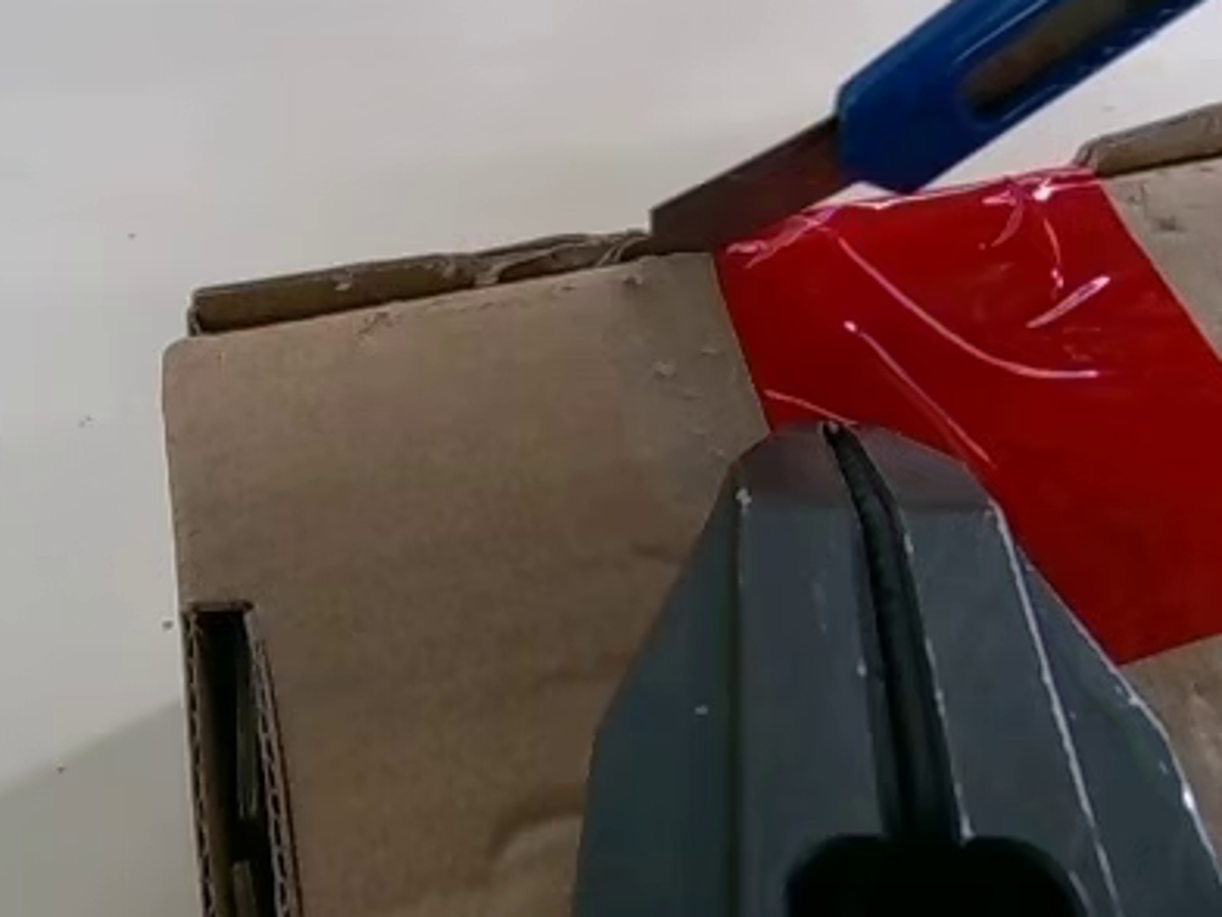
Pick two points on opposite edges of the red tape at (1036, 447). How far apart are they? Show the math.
Real span ~ 5.0 cm
Edges: (868, 201), (1170, 644)
Span in pixels = sqrt((1170 - 868)**2 + (644 - 201)**2) = 536 px
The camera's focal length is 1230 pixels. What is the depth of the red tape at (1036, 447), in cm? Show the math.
Distance = focal length * real span / span in pixels = 1230 * 5.0 / 536 = 11.5 cm
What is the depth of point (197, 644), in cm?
9.0
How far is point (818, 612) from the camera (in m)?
0.064
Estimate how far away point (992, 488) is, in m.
0.109
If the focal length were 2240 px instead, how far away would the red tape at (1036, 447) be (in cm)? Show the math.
Distance = focal length * real span / span in pixels = 2240 * 5.0 / 536 = 20.9 cm
